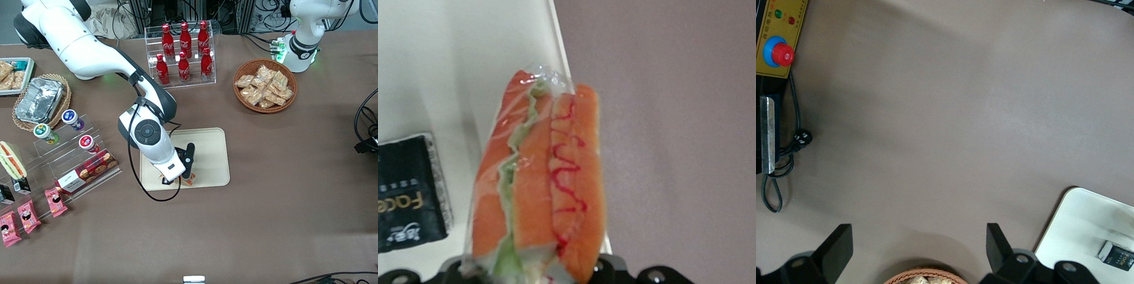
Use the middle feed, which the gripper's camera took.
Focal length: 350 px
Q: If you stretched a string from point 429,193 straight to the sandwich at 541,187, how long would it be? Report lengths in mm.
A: Approximately 148 mm
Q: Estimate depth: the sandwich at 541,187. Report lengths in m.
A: Approximately 0.117 m
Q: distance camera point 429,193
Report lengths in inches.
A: Approximately 9.3 in
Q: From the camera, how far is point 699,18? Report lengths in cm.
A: Approximately 26.2 cm
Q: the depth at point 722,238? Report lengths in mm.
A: Approximately 283 mm
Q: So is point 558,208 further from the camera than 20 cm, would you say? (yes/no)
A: No
